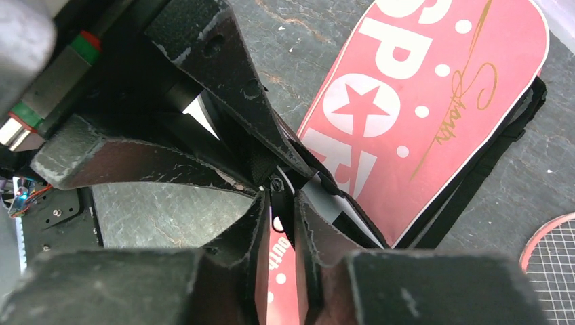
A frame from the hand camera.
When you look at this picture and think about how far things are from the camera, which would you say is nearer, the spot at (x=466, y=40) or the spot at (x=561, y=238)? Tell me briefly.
The spot at (x=561, y=238), by the look of it.
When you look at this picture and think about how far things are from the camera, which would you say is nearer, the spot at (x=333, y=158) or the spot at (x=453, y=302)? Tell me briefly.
The spot at (x=453, y=302), by the look of it.
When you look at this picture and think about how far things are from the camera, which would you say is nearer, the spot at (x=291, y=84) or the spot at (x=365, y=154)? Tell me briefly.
The spot at (x=365, y=154), by the look of it.
